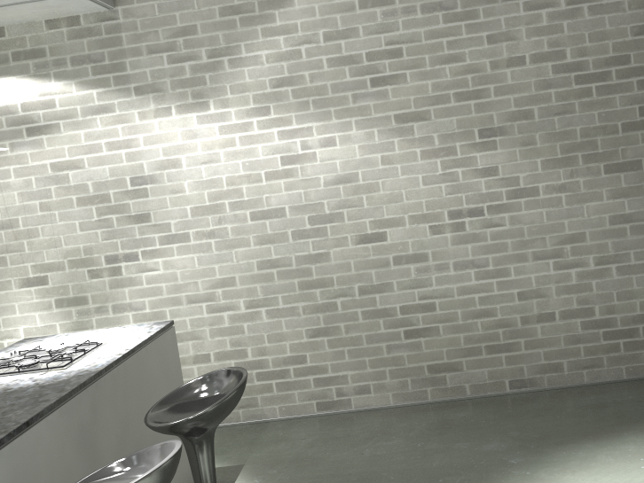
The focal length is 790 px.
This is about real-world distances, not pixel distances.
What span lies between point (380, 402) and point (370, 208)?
137 cm

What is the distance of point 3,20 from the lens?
5425 millimetres

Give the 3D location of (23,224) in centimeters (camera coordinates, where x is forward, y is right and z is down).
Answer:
(570, -211, -12)

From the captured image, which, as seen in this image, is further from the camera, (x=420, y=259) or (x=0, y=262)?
(x=0, y=262)

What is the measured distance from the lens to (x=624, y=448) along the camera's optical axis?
420 cm

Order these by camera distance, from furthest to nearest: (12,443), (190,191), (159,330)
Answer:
(190,191)
(159,330)
(12,443)

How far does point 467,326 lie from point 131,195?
8.23 feet

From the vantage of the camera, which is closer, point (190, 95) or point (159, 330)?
point (159, 330)

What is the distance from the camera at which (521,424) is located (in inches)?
189

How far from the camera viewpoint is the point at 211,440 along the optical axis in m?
3.29

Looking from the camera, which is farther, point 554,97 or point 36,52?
point 36,52

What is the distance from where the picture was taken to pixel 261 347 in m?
5.59

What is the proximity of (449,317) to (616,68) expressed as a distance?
2013 millimetres

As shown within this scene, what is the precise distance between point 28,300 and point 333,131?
250 cm

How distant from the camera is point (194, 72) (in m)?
5.43

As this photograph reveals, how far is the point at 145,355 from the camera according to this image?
13.4 ft

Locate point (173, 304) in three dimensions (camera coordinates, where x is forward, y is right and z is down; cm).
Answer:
(563, -105, 44)

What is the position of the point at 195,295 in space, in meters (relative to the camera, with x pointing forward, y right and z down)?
(5.61, -0.89, 0.38)

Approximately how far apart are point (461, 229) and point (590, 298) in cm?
100

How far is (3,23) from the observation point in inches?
217

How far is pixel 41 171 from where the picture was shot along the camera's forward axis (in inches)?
222

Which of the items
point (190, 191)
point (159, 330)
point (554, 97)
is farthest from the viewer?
point (190, 191)

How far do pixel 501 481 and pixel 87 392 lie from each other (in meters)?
2.11
